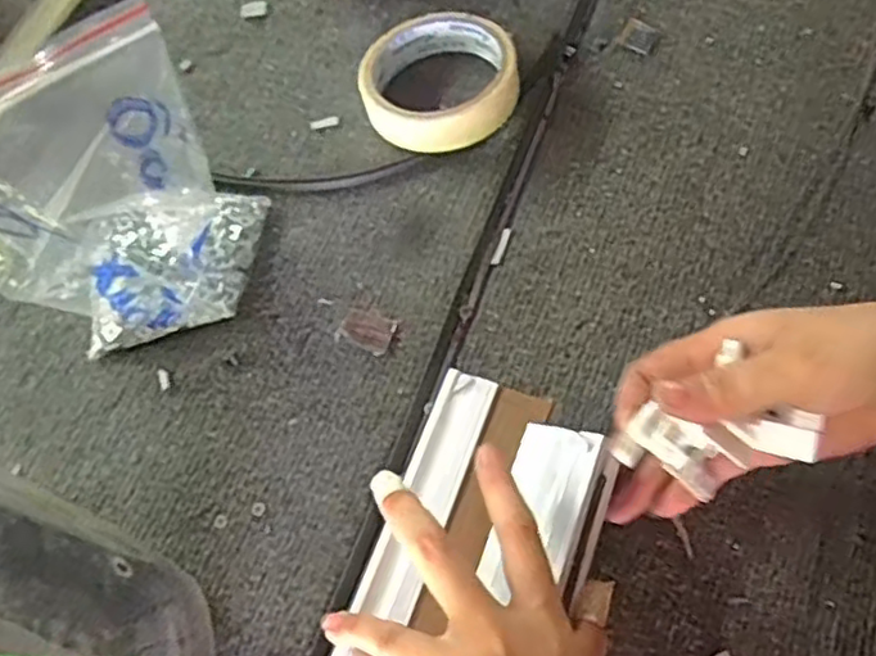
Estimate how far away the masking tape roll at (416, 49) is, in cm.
47.0
